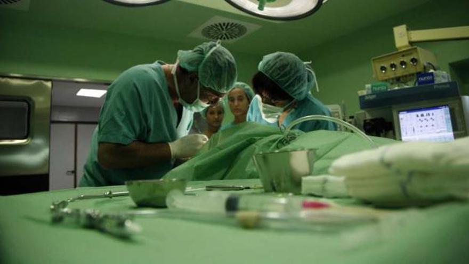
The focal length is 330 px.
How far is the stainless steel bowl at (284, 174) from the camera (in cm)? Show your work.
Opposite edges: (253, 158), (314, 158)
Physical size ≈ 11.0 cm
Size in pixels = 314 - 253 = 61 px
Distance = focal length * physical size / size in pixels = 330 * 11.0 / 61 = 59.5 cm
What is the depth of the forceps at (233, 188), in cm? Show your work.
Opposite edges: (205, 187), (262, 187)
Physical size ≈ 13.6 cm
Size in pixels = 262 - 205 = 57 px
Distance = focal length * physical size / size in pixels = 330 * 13.6 / 57 = 78.7 cm
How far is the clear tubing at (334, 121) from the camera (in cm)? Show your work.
Opposite edges: (284, 131), (374, 143)
Physical size ≈ 20.5 cm
Size in pixels = sqrt((374 - 284)^2 + (143 - 131)^2) = 91 px
Distance = focal length * physical size / size in pixels = 330 * 20.5 / 91 = 74.3 cm
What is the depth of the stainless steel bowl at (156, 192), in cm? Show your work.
Opposite edges: (127, 189), (185, 189)
Physical size ≈ 9.3 cm
Size in pixels = 185 - 127 = 58 px
Distance = focal length * physical size / size in pixels = 330 * 9.3 / 58 = 52.9 cm
